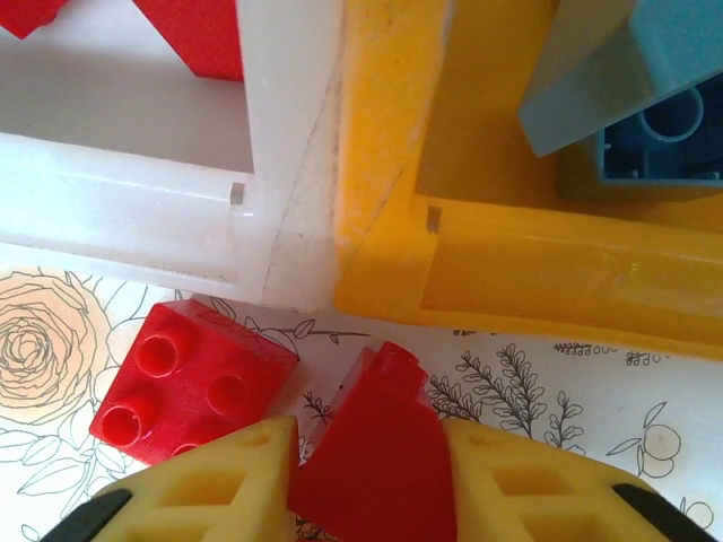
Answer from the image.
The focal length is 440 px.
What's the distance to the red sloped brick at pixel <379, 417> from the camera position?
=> 85 millimetres.
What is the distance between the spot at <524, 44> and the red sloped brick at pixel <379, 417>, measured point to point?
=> 96 millimetres.
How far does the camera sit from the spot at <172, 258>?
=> 77 millimetres.
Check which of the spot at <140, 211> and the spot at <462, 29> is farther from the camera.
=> The spot at <462, 29>.
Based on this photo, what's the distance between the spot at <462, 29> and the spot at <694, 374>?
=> 105 millimetres.
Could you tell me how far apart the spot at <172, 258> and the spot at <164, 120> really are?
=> 53 millimetres.
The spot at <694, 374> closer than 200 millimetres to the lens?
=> Yes.
